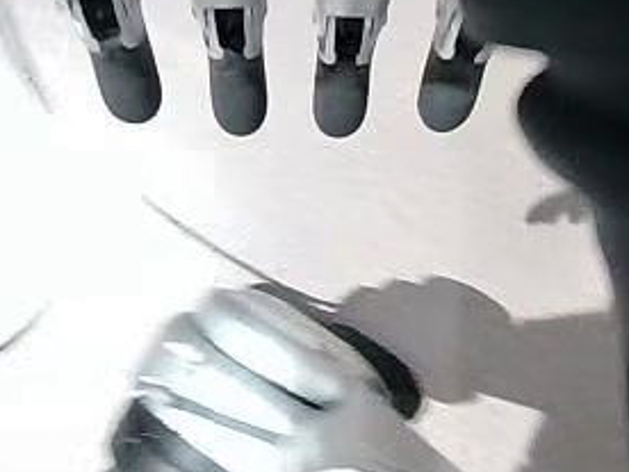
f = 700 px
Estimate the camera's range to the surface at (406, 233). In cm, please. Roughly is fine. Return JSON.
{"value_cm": 67}
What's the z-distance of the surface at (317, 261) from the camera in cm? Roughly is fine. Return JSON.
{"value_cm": 66}
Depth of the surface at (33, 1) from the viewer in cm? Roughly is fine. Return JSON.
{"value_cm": 65}
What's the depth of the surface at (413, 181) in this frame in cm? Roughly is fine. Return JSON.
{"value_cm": 67}
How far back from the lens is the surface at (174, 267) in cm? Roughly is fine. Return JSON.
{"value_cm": 64}
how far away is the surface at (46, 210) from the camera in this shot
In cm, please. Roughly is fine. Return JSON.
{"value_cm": 64}
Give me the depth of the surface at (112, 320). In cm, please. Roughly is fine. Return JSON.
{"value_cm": 64}
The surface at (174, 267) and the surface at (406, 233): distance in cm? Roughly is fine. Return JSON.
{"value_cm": 22}
